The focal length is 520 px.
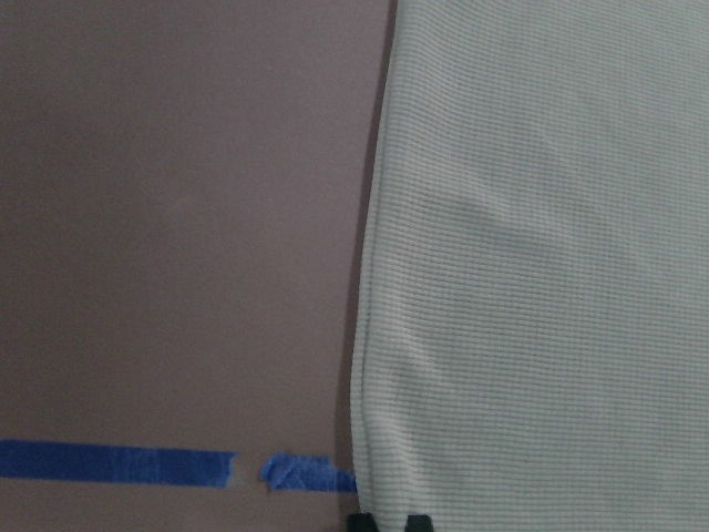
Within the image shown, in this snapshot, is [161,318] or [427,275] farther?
[427,275]

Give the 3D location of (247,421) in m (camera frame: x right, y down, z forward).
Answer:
(-0.032, 0.046, 0.154)

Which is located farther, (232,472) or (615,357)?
(615,357)

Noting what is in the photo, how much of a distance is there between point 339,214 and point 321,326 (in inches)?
1.46

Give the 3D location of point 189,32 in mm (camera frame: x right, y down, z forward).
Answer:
(-53, -76, 166)

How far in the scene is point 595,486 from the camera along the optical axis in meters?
0.177

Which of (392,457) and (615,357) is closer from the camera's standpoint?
(392,457)

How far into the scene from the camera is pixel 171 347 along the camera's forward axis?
152mm

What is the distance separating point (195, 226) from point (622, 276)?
0.152 m

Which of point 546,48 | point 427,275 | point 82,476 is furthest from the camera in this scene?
point 546,48

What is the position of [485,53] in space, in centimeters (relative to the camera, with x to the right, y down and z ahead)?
(4.8, -8.0, 19.1)

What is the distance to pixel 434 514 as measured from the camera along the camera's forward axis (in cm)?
16.3

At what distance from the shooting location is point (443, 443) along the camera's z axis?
0.167 metres

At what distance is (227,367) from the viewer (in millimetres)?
155

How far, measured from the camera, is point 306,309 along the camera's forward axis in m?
0.162

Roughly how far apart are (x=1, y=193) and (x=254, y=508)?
11.7cm

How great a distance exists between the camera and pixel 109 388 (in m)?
0.147

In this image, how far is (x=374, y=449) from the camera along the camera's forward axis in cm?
16.0

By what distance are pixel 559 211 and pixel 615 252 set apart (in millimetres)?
27

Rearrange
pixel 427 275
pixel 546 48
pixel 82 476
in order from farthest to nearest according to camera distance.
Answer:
pixel 546 48
pixel 427 275
pixel 82 476

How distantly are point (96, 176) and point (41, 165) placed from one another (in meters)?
0.015

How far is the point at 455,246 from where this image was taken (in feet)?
0.582

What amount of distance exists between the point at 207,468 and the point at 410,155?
118mm
